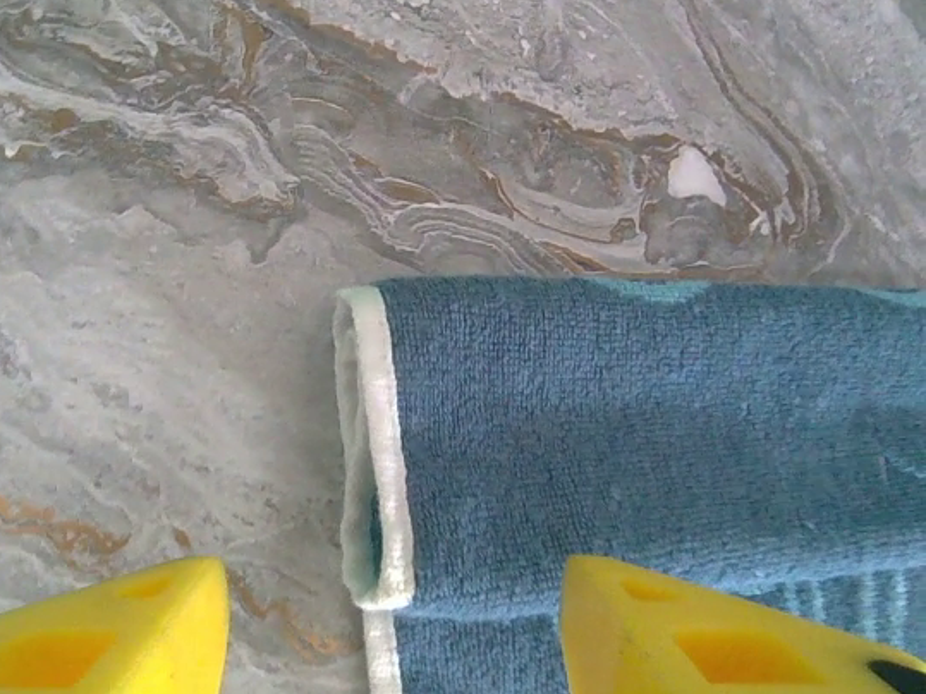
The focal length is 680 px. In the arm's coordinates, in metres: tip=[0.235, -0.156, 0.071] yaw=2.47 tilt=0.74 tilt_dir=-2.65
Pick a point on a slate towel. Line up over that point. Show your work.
Slate towel: at (717, 435)
Where the gripper would land: (303, 558)
Gap right in the image: about 0.098 m
Gap up in the image: about 0.028 m
Image right, in the arm's axes = (cos(yaw), sin(yaw)) = (cos(2.47), sin(2.47)) = (-0.783, 0.622)
Image up, in the arm's axes = (-sin(yaw), cos(yaw)) = (-0.622, -0.783)
Move = gap right * image right + gap up * image up = 0.098 * (-0.783, 0.622) + 0.028 * (-0.622, -0.783) = (-0.094, 0.039) m
New position = tip + move = (0.235, -0.156) + (-0.094, 0.039) = (0.141, -0.117) m
Length of the move = sqrt((-0.094)^2 + 0.039^2) = 0.102 m
Lined up before moving (within 0.02 m)? 0.102 >= 0.02, so no
